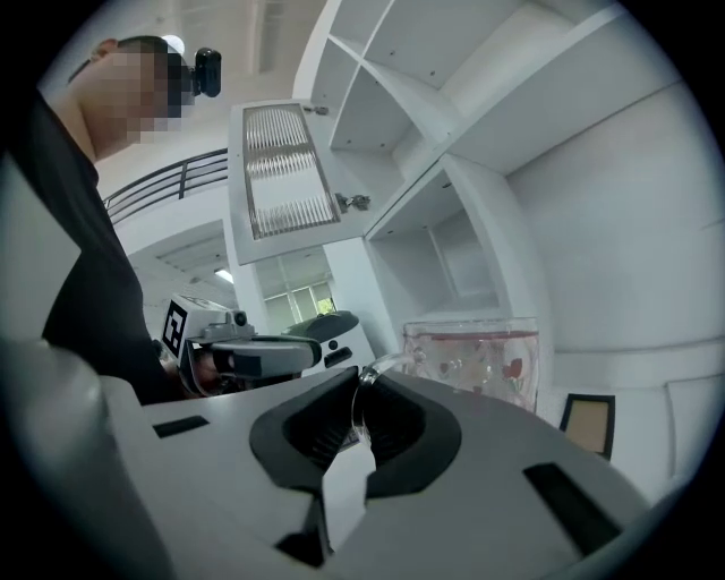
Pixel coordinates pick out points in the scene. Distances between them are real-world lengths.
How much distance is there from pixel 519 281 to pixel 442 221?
0.33m

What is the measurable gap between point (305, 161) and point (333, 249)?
1093 mm

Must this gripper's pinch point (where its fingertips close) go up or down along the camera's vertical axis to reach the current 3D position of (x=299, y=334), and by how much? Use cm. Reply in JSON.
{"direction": "down", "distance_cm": 20.5}

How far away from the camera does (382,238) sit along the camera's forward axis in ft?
1.41

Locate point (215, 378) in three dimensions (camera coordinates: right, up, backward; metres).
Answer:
(-0.159, -0.099, -0.138)

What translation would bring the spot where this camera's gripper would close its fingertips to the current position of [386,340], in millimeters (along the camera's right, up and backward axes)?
(158, -277, -935)

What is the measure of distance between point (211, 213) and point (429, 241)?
211.1 cm

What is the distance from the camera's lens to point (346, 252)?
4.111 feet

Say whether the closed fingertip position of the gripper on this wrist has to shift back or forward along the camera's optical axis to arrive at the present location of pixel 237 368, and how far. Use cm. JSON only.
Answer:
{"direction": "forward", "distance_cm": 2.1}

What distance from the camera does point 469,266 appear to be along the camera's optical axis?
43.5cm

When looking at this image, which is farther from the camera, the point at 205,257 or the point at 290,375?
the point at 205,257

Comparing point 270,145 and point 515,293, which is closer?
point 515,293

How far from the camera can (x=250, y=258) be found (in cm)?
32.4

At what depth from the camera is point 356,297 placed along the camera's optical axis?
131.3 centimetres

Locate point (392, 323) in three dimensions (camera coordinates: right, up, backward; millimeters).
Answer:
(74, -89, -418)

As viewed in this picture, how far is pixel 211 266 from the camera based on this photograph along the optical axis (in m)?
2.40

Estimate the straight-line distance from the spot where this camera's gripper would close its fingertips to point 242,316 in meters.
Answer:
0.17

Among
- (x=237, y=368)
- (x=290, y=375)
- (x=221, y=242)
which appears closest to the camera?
(x=237, y=368)

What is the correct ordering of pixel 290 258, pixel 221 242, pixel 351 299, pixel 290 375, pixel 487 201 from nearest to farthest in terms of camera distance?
1. pixel 290 375
2. pixel 487 201
3. pixel 351 299
4. pixel 221 242
5. pixel 290 258

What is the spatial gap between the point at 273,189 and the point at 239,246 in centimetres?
16.9

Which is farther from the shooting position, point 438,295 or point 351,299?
point 351,299

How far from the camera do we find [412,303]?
0.44m

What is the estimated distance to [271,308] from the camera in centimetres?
416.3

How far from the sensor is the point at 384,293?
1.378 ft

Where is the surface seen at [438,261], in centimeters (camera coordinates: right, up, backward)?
(23.6, 8.3, -50.0)

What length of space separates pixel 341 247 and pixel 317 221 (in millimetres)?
932

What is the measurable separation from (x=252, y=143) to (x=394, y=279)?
57.5 centimetres
